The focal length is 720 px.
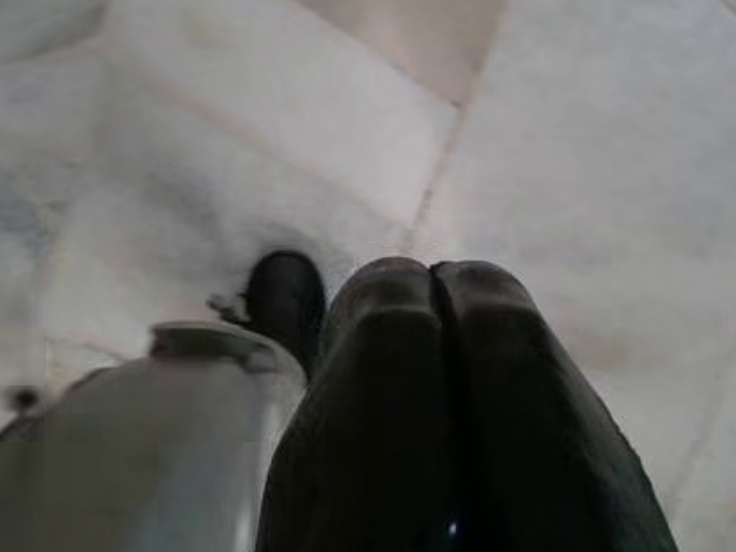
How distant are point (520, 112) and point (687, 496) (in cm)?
39.5

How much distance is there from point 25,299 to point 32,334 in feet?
0.10

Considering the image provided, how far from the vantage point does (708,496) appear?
0.69 m

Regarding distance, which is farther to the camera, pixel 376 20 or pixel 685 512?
pixel 685 512

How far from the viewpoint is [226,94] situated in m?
0.61

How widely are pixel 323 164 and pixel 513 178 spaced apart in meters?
0.17

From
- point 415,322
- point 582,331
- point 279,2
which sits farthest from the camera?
point 582,331

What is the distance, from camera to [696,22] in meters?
0.63

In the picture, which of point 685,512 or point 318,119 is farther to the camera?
point 685,512

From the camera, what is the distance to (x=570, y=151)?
636 millimetres

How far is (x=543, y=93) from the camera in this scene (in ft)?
2.06

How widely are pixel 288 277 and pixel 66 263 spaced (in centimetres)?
19.2

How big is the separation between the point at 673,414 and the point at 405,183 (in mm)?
333

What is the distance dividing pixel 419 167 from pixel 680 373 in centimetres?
31.2

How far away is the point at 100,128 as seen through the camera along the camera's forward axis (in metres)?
0.61

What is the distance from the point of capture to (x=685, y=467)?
683 mm

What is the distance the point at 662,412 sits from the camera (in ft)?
2.21

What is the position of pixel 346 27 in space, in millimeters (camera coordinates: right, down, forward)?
(-19, -214, 610)

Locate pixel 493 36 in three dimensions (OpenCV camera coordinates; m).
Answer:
(0.110, -0.210, 0.618)

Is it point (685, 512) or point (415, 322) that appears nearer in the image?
point (415, 322)

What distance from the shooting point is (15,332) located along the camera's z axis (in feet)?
2.06

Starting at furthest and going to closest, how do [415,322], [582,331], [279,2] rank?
1. [582,331]
2. [279,2]
3. [415,322]

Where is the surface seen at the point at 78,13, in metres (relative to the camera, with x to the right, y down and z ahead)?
(-0.243, -0.221, 0.598)
